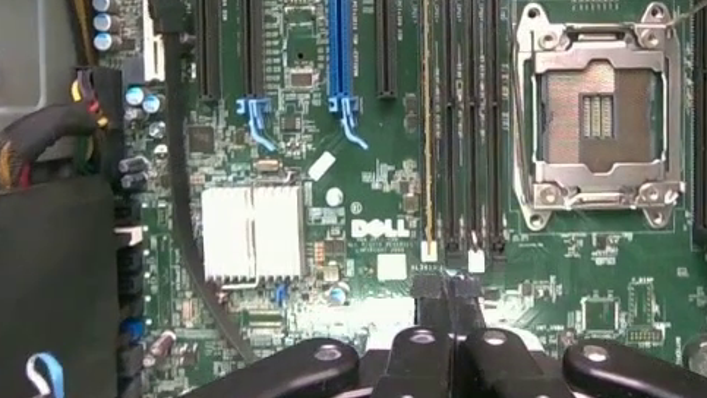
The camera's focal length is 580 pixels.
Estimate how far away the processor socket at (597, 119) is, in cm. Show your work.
Physical span ≈ 8.4 cm
Edges: (596, 24), (598, 210)
Span in the image = √((598 - 596)² + (210 - 24)²) = 186 px
Distance = focal length × physical span / span in the image = 580 × 8.4 / 186 = 26.2 cm
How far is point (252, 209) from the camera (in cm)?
26.3
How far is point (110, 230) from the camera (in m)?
0.25
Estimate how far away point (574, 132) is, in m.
0.26
